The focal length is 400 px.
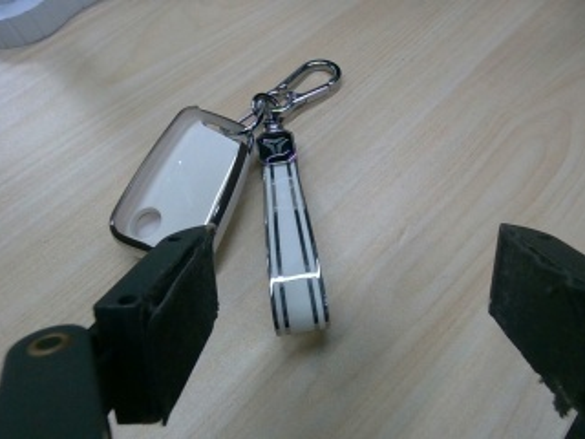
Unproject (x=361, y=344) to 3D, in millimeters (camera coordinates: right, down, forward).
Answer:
(24, 43, 136)

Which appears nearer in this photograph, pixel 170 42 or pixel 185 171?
pixel 185 171

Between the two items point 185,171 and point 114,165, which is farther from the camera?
point 114,165

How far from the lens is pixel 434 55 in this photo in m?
0.20

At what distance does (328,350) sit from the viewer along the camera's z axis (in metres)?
0.14

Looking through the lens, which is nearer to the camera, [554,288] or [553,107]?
[554,288]

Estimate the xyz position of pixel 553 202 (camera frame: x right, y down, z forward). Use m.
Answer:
(0.108, -0.007, 0.156)

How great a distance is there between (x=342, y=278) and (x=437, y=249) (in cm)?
3.9

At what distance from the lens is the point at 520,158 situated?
0.17 m

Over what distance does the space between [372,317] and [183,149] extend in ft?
0.33

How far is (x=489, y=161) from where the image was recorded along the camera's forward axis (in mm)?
168

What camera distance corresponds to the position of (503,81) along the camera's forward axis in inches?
7.51

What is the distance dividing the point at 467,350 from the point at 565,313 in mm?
71

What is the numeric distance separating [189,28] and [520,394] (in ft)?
0.77

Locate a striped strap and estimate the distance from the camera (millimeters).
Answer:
(293,247), 136 millimeters

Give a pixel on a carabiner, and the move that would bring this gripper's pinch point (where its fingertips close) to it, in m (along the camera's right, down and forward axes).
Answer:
[302, 83], offset (-0.013, -0.076, 0.087)

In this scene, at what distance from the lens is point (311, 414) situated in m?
0.13

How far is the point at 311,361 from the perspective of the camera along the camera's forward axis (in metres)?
0.14

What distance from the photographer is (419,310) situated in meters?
0.14
